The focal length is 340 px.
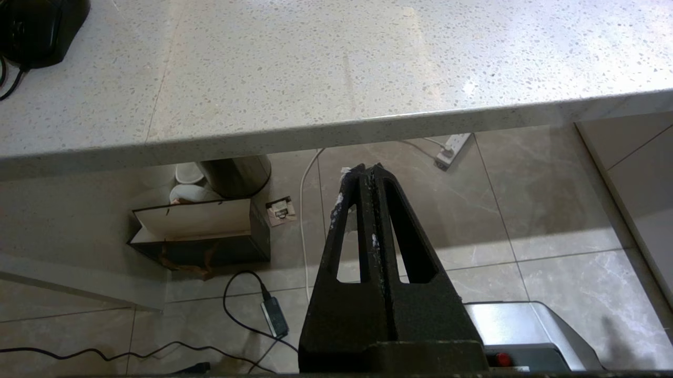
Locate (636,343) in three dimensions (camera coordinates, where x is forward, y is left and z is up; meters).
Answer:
(0.968, -0.871, -0.435)

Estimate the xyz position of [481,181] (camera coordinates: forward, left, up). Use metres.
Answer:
(1.210, -0.518, 0.043)

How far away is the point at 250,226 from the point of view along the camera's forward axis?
2.966 ft

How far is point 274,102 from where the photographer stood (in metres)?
0.312

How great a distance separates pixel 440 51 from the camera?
0.341 m

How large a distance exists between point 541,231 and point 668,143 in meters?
0.403

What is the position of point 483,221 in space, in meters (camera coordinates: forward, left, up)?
(1.146, -0.500, -0.095)

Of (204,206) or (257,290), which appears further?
(257,290)

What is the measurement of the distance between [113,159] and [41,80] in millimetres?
115

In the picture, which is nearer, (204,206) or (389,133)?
(389,133)

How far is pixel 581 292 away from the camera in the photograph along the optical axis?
3.397 feet

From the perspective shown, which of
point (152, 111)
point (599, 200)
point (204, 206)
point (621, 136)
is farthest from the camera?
point (599, 200)

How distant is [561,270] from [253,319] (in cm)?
97.6

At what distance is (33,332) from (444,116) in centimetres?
138.0

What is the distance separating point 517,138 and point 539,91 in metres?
1.091

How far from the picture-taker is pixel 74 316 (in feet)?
3.502

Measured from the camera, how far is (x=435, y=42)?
346mm

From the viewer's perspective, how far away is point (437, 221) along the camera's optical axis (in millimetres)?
1152

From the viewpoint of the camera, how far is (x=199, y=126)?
30.1 centimetres

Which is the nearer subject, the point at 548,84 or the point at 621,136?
the point at 548,84

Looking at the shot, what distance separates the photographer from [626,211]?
1.057 m

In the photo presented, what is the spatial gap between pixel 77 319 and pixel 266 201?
69.8cm

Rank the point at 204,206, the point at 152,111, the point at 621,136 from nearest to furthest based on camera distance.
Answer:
the point at 152,111 → the point at 204,206 → the point at 621,136
